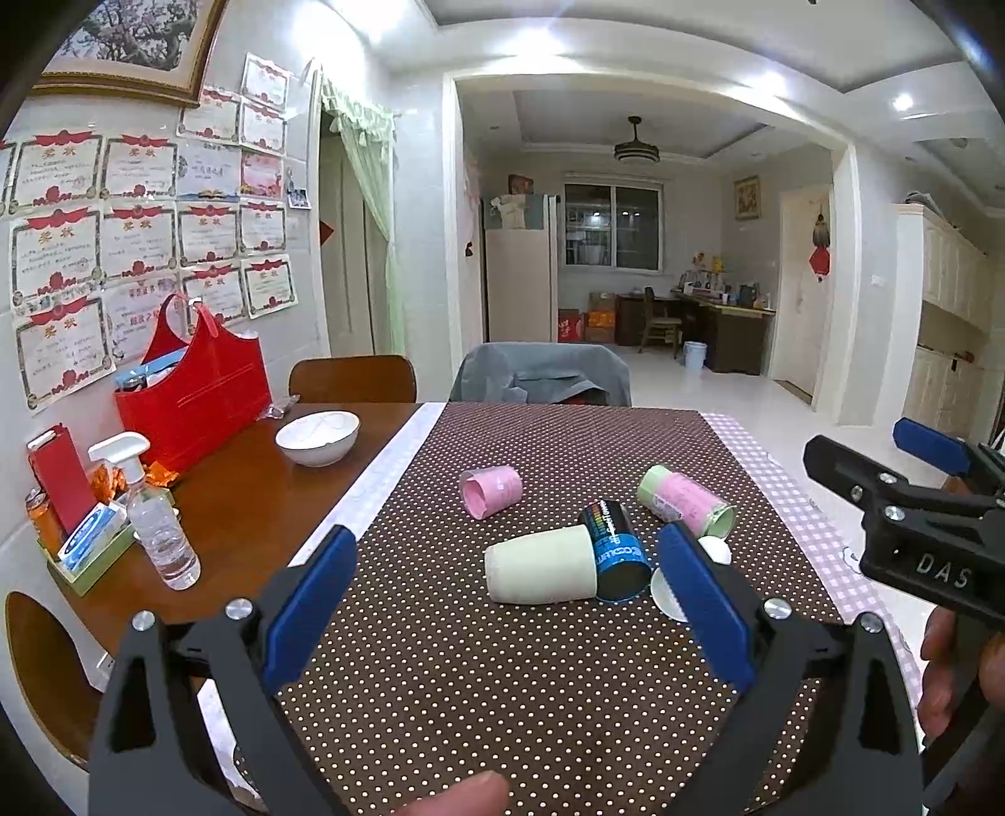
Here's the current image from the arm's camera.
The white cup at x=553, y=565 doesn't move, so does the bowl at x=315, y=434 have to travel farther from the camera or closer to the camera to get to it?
Closer
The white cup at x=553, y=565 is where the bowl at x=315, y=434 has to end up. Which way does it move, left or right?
Right
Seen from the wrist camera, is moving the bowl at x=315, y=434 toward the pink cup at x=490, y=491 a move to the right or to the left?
Right
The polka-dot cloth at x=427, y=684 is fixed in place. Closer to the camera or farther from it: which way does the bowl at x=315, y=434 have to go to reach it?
Closer
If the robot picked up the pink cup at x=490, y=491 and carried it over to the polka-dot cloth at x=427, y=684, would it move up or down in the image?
Down
